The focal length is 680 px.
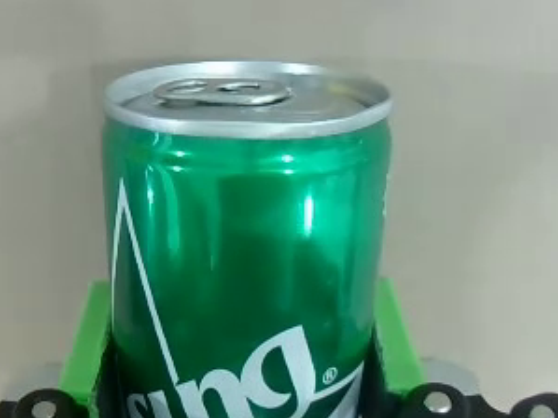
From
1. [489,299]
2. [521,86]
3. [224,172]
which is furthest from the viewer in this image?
[489,299]

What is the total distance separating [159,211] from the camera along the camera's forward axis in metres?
0.106

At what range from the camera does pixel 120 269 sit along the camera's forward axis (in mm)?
115

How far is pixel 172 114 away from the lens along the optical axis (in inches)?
4.10

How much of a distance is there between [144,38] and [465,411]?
112 mm

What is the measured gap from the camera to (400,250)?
0.604ft

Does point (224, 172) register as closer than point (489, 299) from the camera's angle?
Yes

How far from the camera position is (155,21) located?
0.157m

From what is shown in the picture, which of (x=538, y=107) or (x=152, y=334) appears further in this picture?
(x=538, y=107)

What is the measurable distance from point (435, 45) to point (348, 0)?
2.5cm

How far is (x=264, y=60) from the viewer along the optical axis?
16.1cm

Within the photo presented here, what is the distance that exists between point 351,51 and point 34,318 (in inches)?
4.62

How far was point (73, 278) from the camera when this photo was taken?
18.4cm

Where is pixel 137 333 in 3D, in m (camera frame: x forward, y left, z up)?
(0.116, 0.024, -0.022)

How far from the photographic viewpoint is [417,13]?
159 millimetres

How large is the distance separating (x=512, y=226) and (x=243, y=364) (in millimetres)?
103

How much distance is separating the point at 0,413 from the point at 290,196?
0.194 feet

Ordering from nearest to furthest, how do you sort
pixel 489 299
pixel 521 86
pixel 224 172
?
pixel 224 172, pixel 521 86, pixel 489 299

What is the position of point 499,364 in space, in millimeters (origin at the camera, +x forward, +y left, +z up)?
(202, -69, -49)

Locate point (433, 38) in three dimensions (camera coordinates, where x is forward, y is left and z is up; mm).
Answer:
(162, -39, 41)

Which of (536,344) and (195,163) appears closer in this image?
(195,163)

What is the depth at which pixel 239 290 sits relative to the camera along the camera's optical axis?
10.7 centimetres

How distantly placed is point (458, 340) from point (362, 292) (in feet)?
0.295
